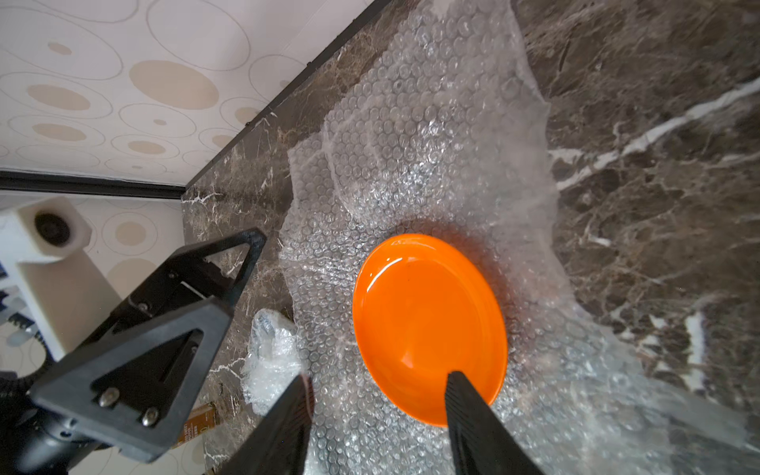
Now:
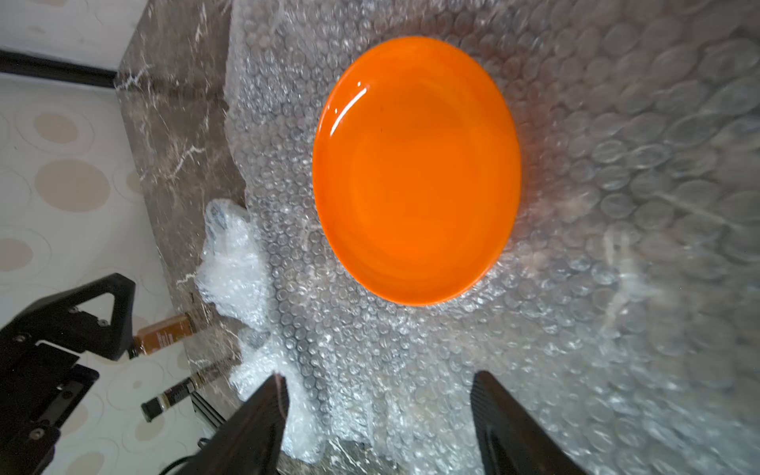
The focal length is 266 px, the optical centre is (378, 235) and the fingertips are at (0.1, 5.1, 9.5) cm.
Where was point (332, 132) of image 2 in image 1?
[370, 278]
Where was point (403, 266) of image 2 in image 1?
[421, 385]
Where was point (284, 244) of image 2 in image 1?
[323, 352]
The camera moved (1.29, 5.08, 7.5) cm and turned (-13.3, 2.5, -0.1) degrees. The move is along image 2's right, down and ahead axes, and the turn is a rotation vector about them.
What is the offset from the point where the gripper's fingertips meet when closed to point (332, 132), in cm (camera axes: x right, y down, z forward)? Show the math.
Same point in image 1: (370, 278)
Lens distortion: small, but non-square pixels can throw off triangulation
Estimated depth ≈ 19.8 cm
Right of the camera ≈ -3.4 cm
Down from the camera ≈ -7.1 cm
From the fingertips = (right, down, depth) - fingertips = (-3.4, -7.1, 19.8) - (0.1, 5.1, 9.5) = (-3.5, -12.2, 10.3) cm
Is that point where the fingertips would close? no
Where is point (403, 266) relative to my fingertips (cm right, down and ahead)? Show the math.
Same point in image 1: (421, 385)
Lens distortion: small, but non-square pixels can throw off triangulation
Estimated depth ≈ 19.2 cm
Right of the camera = (x - centre x) · depth / focal length = (403 - 378) · 19.2 / 266 = 1.8 cm
Down from the camera = (y - centre y) · depth / focal length = (266 - 235) · 19.2 / 266 = 2.2 cm
From the fingertips = (right, down, depth) - fingertips = (1.8, 2.2, 19.2) - (0.1, 5.1, 9.5) = (1.7, -2.9, 9.7) cm
Is that point where the fingertips would close? no
